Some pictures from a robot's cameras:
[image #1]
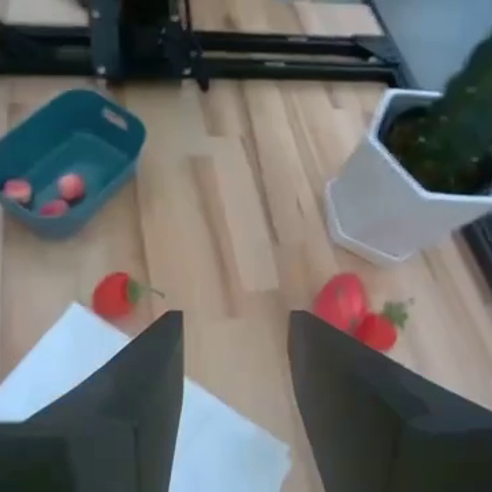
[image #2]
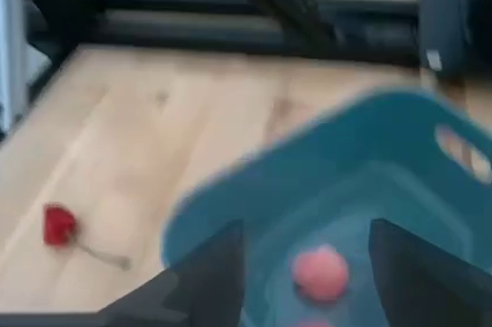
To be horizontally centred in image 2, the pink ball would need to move left.
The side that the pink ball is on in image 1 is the left.
